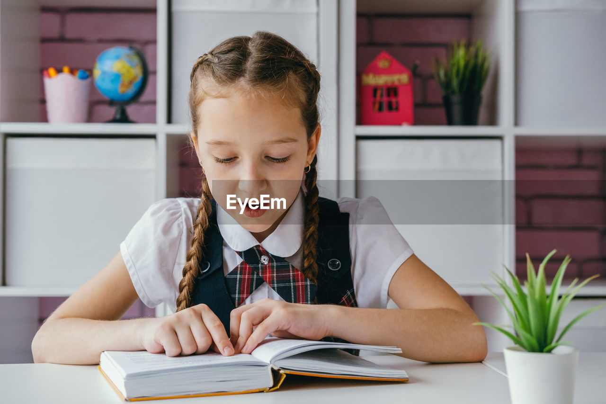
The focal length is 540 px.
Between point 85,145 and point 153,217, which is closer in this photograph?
point 153,217

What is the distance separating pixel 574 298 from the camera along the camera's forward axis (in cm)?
157

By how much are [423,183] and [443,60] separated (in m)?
0.52

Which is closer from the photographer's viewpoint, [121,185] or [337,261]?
[337,261]

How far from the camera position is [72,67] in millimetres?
1751

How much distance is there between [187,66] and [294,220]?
2.24ft

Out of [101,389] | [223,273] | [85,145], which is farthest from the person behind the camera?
[85,145]

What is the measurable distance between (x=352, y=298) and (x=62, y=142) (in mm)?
934

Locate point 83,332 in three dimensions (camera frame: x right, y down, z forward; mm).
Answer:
(-343, 203, 835)

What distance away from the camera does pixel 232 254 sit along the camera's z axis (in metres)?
1.06

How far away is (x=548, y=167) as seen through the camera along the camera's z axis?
182cm

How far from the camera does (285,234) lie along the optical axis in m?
1.06

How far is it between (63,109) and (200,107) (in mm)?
715

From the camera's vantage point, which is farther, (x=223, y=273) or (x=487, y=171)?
(x=487, y=171)

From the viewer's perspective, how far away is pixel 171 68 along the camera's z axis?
1530 mm

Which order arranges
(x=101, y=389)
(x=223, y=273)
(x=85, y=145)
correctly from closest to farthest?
1. (x=101, y=389)
2. (x=223, y=273)
3. (x=85, y=145)

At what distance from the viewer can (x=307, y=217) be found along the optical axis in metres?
1.08

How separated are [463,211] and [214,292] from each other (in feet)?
2.72

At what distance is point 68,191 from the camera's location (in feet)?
4.87

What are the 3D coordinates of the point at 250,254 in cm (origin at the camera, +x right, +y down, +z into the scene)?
(-10, 10, 104)

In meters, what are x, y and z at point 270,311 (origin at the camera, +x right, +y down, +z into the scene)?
(-0.04, 0.15, 0.73)

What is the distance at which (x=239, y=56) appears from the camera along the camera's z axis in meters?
0.99

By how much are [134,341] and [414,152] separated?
1004mm
